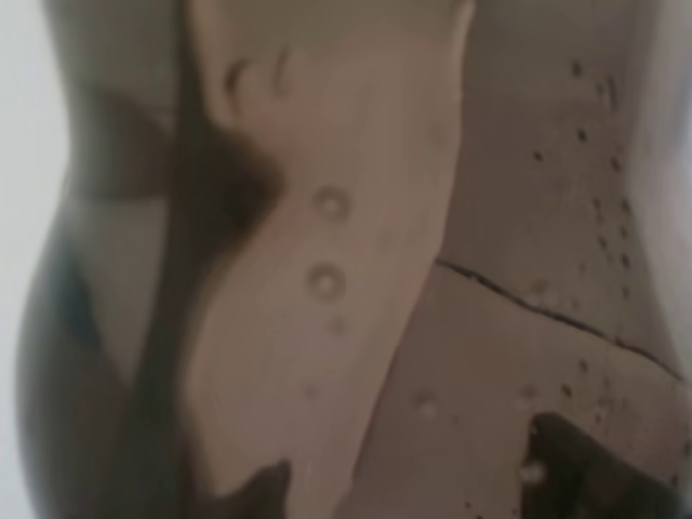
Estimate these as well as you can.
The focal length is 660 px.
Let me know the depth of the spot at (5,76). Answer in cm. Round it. 18 cm
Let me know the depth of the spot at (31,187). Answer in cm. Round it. 20 cm
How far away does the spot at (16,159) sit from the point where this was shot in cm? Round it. 19 cm
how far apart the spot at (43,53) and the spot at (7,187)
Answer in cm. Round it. 4 cm
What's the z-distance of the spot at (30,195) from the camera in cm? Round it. 20 cm
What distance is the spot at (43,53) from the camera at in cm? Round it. 18 cm
